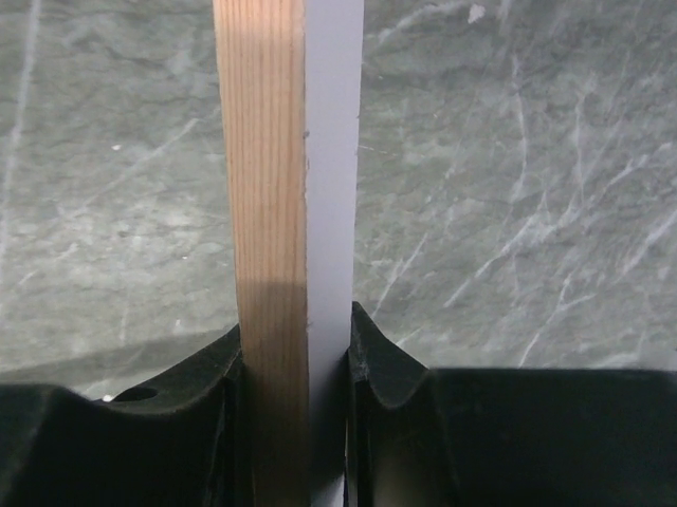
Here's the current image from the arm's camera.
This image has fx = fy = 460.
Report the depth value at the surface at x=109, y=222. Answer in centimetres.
about 26.2 centimetres
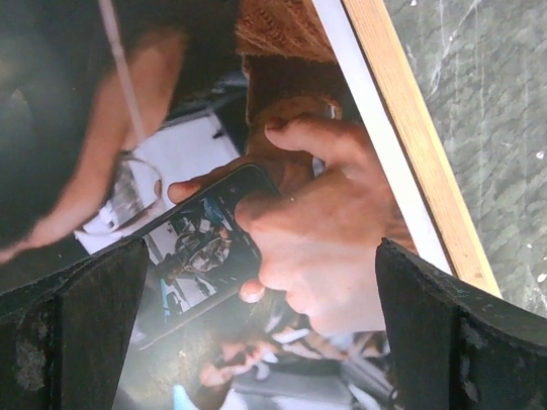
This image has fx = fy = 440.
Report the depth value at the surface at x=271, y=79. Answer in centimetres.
about 27.9 centimetres
